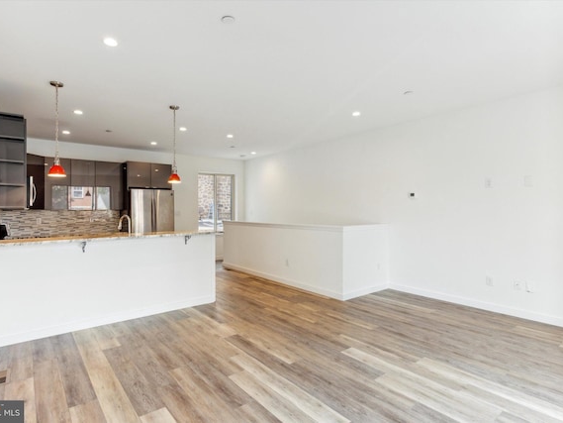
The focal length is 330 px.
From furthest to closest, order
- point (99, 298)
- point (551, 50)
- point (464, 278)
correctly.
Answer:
point (464, 278), point (99, 298), point (551, 50)

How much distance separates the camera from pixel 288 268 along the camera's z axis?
5.62 meters

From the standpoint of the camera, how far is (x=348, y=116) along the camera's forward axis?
15.8 ft

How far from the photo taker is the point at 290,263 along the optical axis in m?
5.58

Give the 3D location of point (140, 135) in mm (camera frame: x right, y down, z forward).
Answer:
(-2505, -1345, 5780)

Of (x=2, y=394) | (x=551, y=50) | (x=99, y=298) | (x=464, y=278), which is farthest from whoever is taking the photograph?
(x=464, y=278)

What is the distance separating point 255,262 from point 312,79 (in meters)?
3.76

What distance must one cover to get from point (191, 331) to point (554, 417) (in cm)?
302

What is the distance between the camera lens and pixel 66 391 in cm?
236

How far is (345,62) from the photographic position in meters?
3.10

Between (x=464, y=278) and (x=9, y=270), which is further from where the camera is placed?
(x=464, y=278)

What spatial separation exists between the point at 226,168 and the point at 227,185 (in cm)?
50

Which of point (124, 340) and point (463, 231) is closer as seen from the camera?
point (124, 340)

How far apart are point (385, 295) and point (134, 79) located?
14.3 feet

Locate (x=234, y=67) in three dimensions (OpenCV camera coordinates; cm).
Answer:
(-46, -138, 317)

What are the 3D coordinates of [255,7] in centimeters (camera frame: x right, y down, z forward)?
(-18, -138, 223)

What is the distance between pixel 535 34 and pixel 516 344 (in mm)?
2748

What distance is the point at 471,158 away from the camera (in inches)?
175

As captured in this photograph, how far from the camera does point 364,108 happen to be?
14.6 feet

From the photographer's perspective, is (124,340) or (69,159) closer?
(124,340)

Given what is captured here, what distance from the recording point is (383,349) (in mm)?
3119

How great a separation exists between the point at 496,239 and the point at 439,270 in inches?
33.8

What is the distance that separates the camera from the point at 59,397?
2289 millimetres
